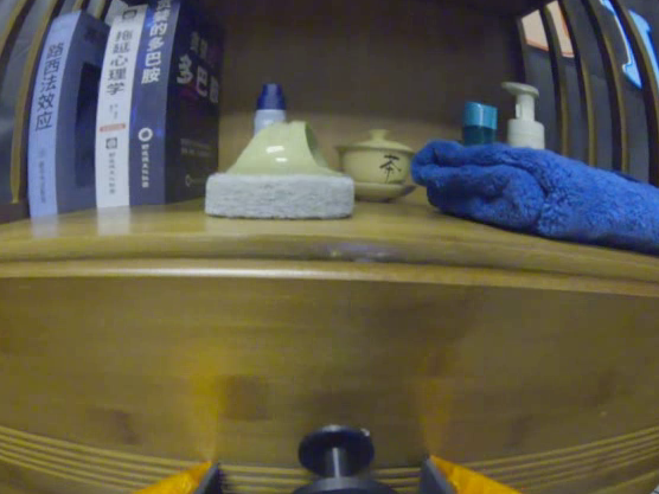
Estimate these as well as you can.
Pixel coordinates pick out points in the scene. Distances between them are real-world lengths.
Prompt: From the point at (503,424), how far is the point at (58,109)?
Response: Approximately 38.9 cm.

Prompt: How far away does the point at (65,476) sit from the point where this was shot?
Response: I'd estimate 11.5 cm.

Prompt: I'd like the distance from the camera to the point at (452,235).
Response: 14.7 cm, roughly.

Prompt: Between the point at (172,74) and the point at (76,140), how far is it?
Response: ~10.5 cm

